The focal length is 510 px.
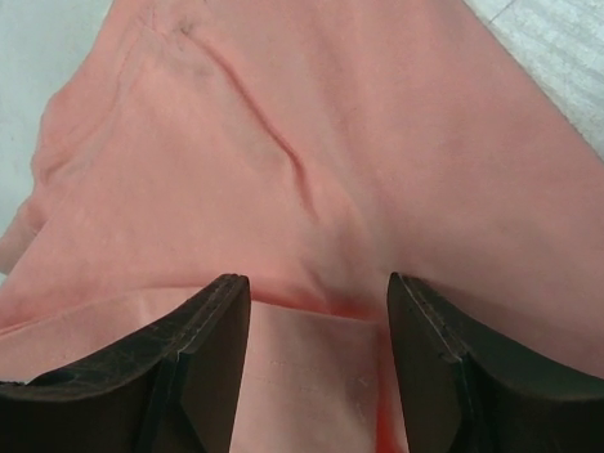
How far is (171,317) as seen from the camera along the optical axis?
0.106m

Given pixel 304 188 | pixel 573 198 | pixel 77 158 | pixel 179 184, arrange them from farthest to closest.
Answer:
pixel 77 158, pixel 179 184, pixel 304 188, pixel 573 198

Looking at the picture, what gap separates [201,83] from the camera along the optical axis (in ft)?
0.595

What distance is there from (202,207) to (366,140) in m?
0.076

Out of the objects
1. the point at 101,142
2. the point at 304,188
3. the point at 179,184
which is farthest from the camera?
the point at 101,142

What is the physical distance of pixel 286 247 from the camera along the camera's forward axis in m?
0.175

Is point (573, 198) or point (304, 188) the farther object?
point (304, 188)

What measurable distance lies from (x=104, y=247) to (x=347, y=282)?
10.8 centimetres

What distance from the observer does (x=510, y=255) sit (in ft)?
0.427

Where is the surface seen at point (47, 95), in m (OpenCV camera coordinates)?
(-0.135, -0.069, 0.270)

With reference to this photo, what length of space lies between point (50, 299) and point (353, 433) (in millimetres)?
141

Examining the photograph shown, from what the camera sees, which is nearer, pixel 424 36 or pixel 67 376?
pixel 67 376

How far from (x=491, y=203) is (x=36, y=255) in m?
0.189

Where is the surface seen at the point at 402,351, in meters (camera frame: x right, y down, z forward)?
(0.026, 0.032, 0.129)

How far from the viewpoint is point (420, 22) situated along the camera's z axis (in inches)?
5.37

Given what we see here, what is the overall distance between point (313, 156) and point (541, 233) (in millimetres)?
71

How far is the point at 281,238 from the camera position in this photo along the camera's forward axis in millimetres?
176

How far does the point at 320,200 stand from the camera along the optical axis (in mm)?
163

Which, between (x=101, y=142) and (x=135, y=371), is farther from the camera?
(x=101, y=142)

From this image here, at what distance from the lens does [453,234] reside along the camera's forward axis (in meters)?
0.138

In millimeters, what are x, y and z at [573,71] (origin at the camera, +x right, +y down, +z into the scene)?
(67, -38, 121)

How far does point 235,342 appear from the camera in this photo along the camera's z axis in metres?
0.126

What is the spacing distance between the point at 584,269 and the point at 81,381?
0.365ft
